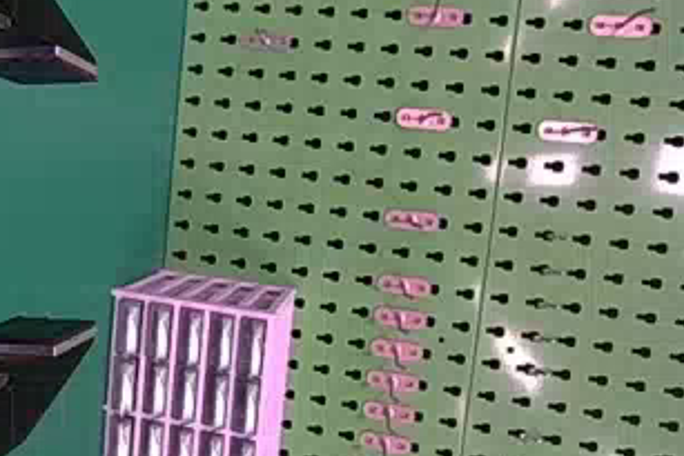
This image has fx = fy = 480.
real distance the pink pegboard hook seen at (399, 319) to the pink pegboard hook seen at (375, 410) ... 150mm
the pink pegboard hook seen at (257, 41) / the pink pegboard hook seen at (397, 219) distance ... 348mm
